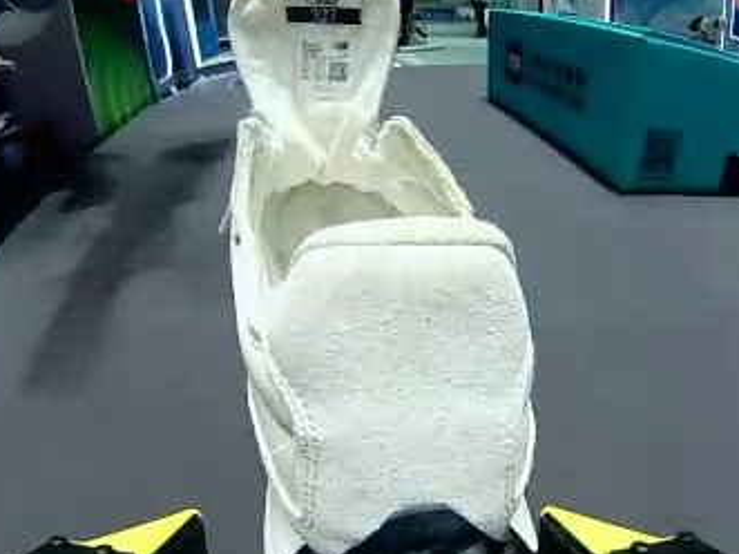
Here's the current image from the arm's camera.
Operator: Along the viewing direction, how far away is pixel 682,23?
Options: 521.2 cm | 275.2 cm
Robot: 521.2 cm
Operator: What is the range offset of pixel 673,25 behind pixel 708,425?
Options: 241.6 cm | 2333.1 cm | 1095.7 cm | 514.5 cm
Robot: 514.5 cm
Operator: How far does pixel 655,83 lie from the point of view of this shot?
Options: 20.1 cm | 30.9 cm
Robot: 30.9 cm
Operator: Is pixel 514,175 nearer to the point the photo was taken from than pixel 333,1?
Options: No | Yes
Robot: No
Operator: Pixel 327,141 — depth?
Options: 19.4 cm | 35.1 cm
Robot: 19.4 cm
